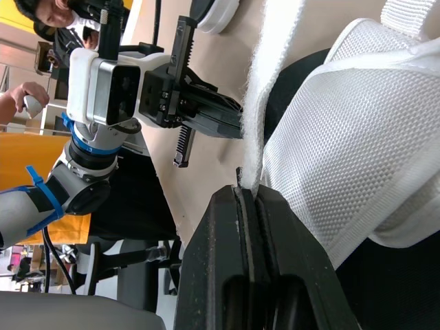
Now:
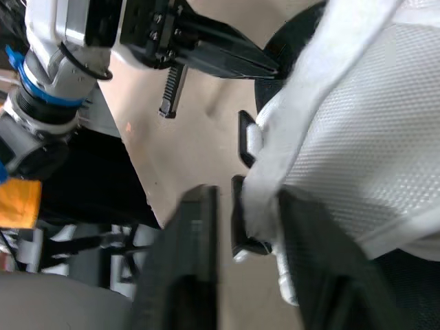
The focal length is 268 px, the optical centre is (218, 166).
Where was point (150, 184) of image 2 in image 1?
[178, 217]
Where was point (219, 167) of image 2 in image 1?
hidden
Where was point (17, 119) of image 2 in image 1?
[69, 166]
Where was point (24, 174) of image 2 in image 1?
[76, 210]
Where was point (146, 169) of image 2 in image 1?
[174, 203]
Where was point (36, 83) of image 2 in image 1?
[82, 139]
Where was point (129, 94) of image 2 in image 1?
[160, 134]
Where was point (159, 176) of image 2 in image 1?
[184, 211]
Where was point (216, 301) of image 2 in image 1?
on the gripper
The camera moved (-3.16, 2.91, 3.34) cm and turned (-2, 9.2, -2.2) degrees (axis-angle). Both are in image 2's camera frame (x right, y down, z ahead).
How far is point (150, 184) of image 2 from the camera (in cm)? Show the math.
Same point in image 1: (178, 217)
Lens distortion: small
Corrected for the turn = (178, 217) rotated by (2, -9.2, 2.2) degrees = (131, 207)
Shift in y = 207 - 184 = 23 px
Pixels from centre = 207 - 166 = 41 px
Depth = (focal length × move down - pixels from centre × move ahead) / shift = (268 × 2.91 - 41 × 3.34) / 23 = (779.88 - 136.94) / 23 = 642.94 / 23 = 28.0 cm
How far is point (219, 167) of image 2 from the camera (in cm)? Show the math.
Same point in image 1: hidden, so can't triangulate
Estimated depth ≈ 21.4 cm
